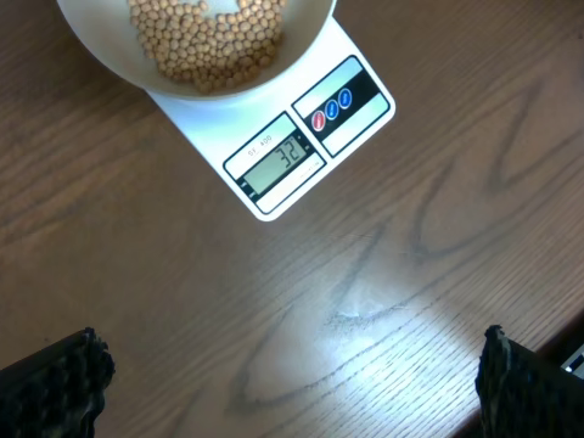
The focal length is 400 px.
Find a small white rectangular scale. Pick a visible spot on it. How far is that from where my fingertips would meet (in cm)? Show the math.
Where the fingertips would meet: at (293, 358), depth ≈ 9.5 cm
Small white rectangular scale: at (274, 140), depth ≈ 31.7 cm
Ahead = object depth - fingertip depth = 31.7 - 9.5 = 22.2 cm
Right of the fingertips ≈ -1.8 cm
Down from the fingertips ≈ -9.6 cm
Distance = √(ahead² + right² + down²) = √(22.2² + (-1.8)² + (-9.6)²) = 24.3 cm
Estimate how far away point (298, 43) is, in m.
0.261
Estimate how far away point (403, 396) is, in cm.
35.7
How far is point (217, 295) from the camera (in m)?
0.335
